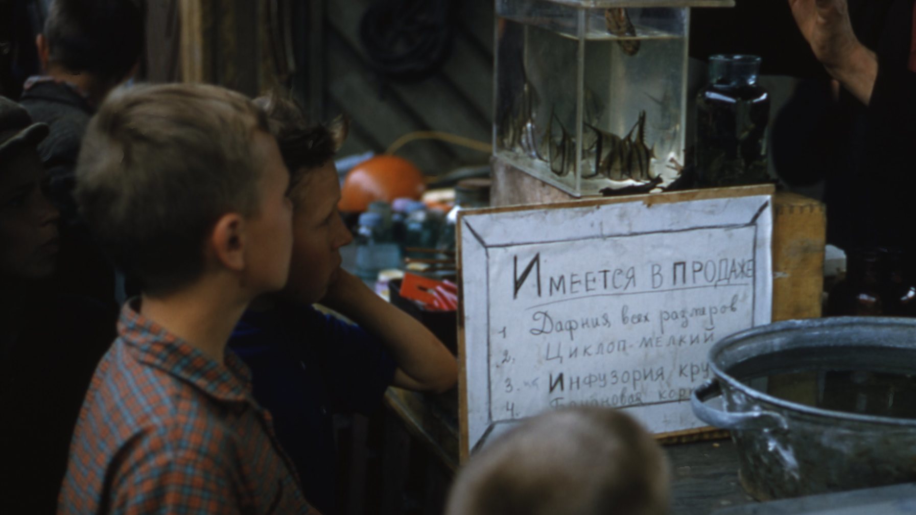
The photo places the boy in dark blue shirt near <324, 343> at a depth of 6.6 feet.
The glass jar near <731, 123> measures 0.3 feet across.
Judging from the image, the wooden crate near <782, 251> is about 1.4 feet long.
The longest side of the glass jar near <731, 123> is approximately 0.5 feet.
